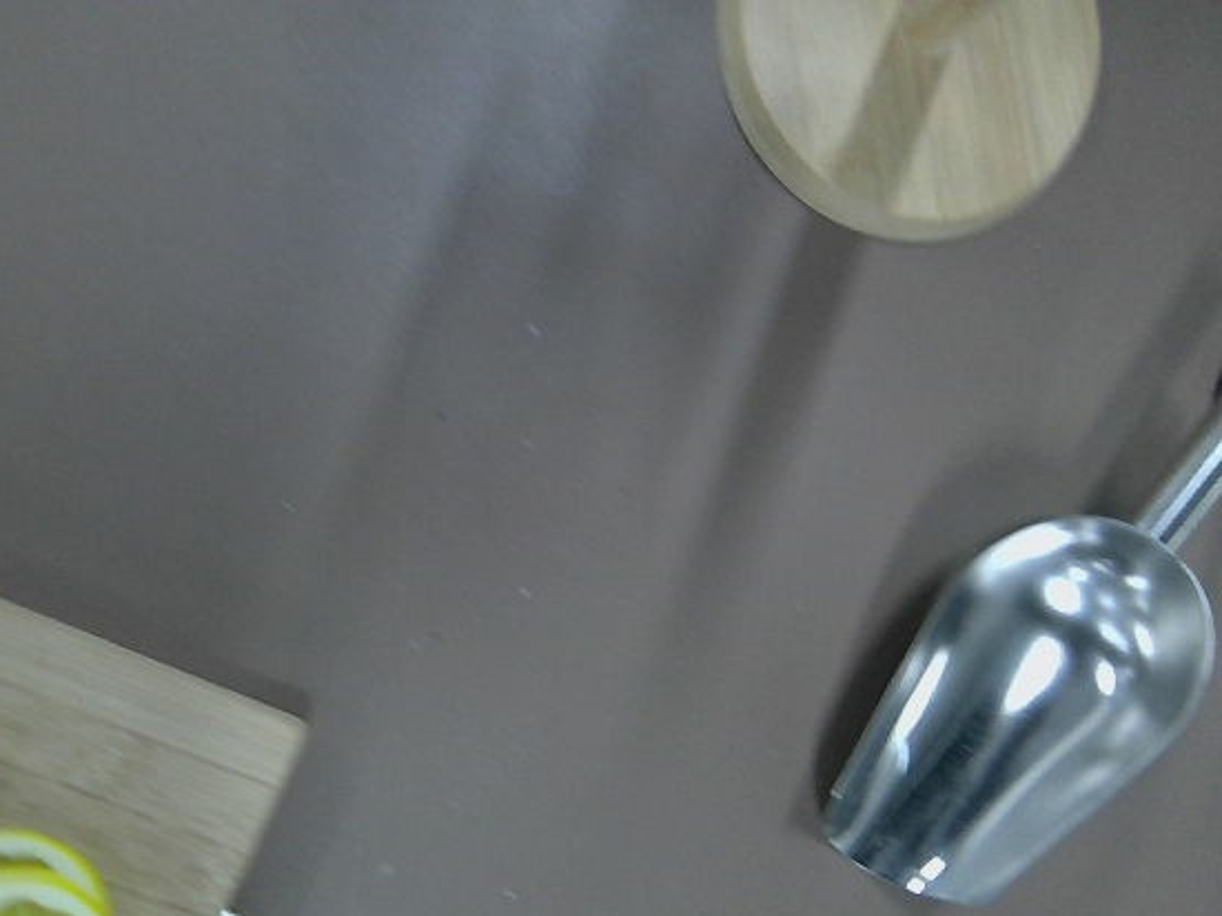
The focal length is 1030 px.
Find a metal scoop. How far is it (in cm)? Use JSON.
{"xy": [1056, 666], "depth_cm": 35.7}
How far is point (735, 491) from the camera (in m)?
0.367
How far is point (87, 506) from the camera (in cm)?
33.0
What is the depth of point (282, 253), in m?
0.342
